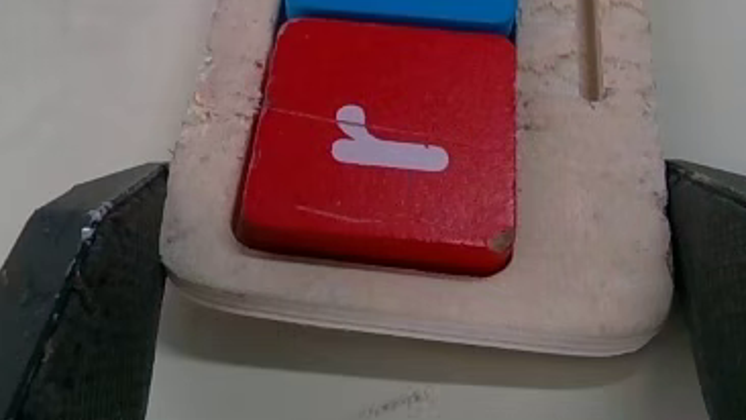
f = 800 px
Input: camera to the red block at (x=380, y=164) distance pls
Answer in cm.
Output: 9.0 cm
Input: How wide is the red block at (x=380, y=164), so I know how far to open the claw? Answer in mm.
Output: 30 mm
